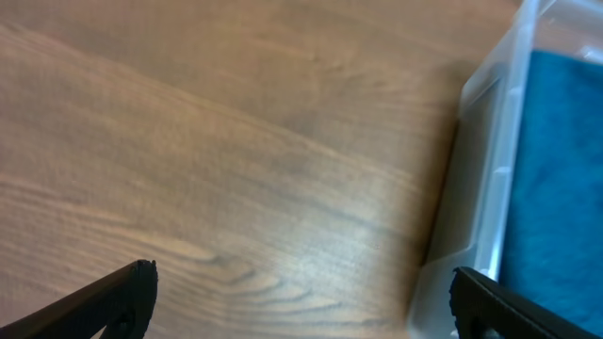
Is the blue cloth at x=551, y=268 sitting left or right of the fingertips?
Pretty sure it's right.
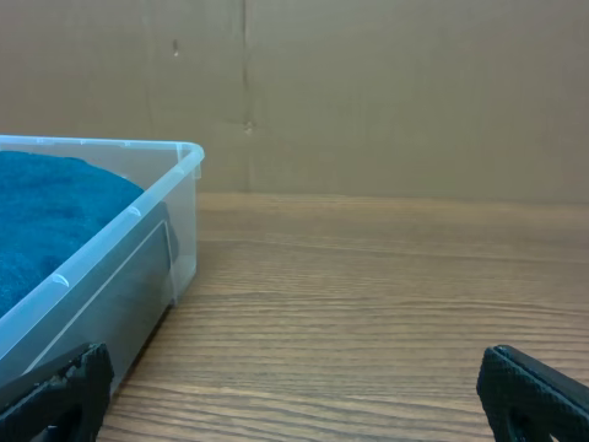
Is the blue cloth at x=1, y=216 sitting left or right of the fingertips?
Pretty sure it's left.
